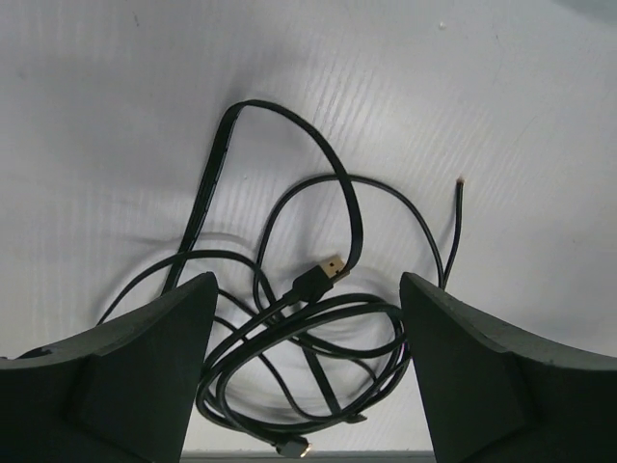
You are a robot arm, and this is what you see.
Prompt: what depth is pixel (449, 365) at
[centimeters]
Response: 9.8

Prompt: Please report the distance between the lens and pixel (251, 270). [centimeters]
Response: 20.9

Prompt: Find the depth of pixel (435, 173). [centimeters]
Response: 20.6

